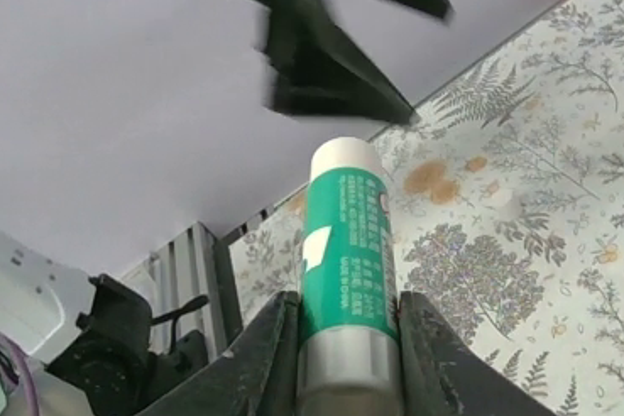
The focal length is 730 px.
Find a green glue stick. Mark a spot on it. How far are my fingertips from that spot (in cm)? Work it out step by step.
Where the fingertips would meet: pixel (351, 306), depth ~ 14.9 cm
Green glue stick: pixel (350, 369), depth ~ 12.2 cm
Ahead = object depth - fingertip depth = 12.2 - 14.9 = -2.7 cm
Right of the fingertips ~ 0.0 cm
Down from the fingertips ~ 0.7 cm
Total distance = sqrt(ahead**2 + right**2 + down**2) = sqrt((-2.7)**2 + 0.0**2 + 0.7**2) = 2.8 cm
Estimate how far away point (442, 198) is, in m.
0.670
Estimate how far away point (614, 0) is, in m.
0.732
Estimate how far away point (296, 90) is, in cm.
41.1
